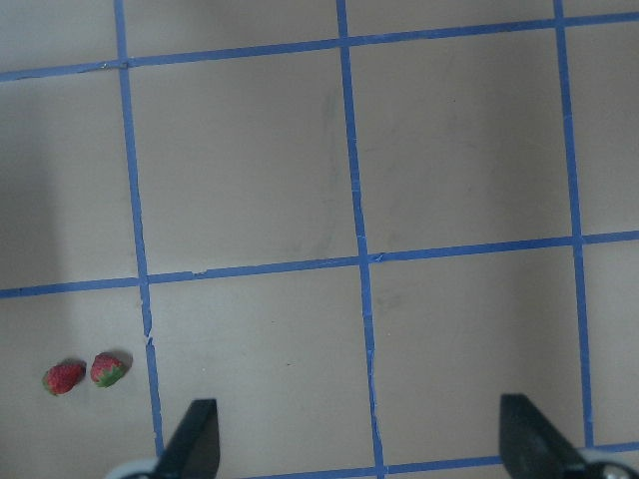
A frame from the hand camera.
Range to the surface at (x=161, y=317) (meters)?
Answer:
0.514
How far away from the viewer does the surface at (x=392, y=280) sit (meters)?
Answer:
0.512
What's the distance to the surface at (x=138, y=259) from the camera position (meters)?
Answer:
0.512
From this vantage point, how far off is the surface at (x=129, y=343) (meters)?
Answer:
0.515
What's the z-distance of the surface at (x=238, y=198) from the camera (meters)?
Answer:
0.510
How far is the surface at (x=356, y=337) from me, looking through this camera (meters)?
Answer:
0.514
